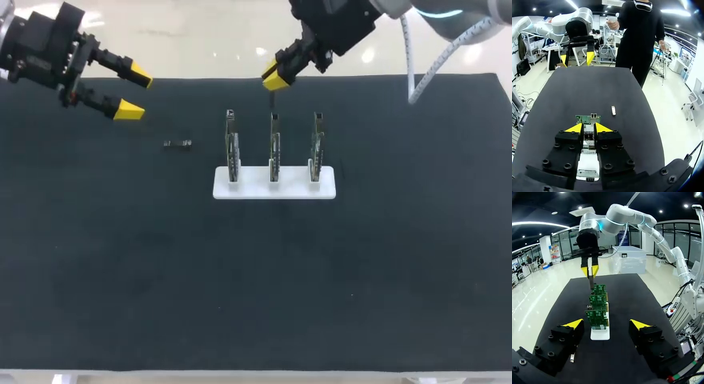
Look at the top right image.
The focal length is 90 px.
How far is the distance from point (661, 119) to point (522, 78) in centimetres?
396.9

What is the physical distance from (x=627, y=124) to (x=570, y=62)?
2663 millimetres

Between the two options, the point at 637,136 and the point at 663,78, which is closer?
the point at 637,136

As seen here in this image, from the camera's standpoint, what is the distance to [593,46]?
0.23m

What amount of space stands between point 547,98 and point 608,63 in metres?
2.43

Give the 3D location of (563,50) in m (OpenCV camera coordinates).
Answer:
(-0.138, -0.150, 0.216)

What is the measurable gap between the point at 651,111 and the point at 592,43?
1.391 ft

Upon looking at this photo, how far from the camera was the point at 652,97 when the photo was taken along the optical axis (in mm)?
1731

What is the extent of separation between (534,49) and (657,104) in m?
4.47

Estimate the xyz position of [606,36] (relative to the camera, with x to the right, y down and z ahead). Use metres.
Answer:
(0.033, -1.846, 2.179)

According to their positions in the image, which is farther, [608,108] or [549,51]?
[549,51]

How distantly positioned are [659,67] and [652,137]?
377.9 cm

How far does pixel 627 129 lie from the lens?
34.1 cm

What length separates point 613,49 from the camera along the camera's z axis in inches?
86.80

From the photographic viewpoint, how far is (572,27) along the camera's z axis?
0.582ft

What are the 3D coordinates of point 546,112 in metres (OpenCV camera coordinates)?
(-0.302, 0.086, 0.336)

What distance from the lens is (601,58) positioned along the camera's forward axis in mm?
2453

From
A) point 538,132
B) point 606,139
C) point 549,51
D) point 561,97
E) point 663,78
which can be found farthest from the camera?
point 663,78

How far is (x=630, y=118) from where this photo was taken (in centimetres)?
37.8

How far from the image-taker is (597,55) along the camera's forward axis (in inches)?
98.35

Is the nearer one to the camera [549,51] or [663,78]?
[549,51]

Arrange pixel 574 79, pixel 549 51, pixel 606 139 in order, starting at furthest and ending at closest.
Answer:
pixel 549 51 > pixel 574 79 > pixel 606 139

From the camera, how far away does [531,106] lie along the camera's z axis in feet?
3.63
